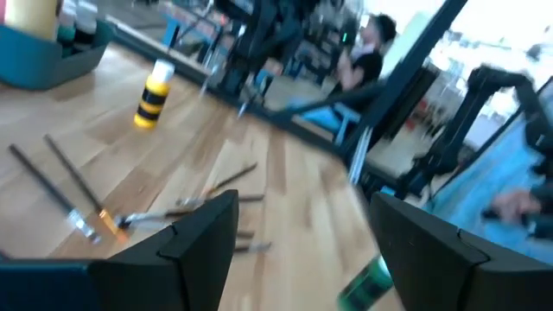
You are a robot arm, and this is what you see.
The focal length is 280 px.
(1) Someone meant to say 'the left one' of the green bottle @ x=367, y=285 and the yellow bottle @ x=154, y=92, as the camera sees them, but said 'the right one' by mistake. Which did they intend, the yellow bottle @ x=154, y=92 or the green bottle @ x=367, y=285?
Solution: the yellow bottle
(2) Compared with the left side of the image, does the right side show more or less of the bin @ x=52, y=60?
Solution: less
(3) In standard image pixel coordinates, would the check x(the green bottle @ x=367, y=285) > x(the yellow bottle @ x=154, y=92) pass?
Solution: yes
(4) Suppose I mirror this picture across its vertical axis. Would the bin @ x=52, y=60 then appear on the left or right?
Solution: right
